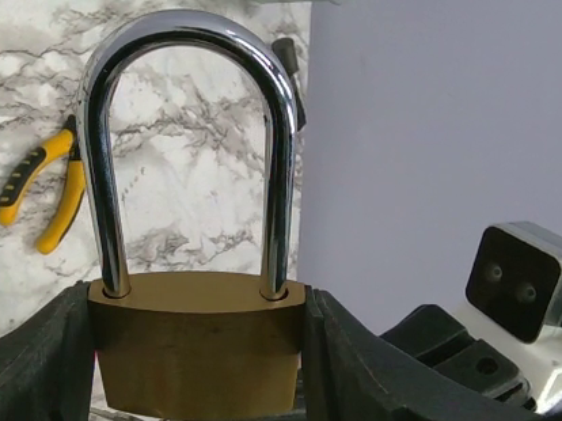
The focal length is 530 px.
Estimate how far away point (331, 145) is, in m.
0.80
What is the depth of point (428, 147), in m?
0.73
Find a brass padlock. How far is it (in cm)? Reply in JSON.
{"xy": [194, 344], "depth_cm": 13.1}
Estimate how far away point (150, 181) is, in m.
0.49
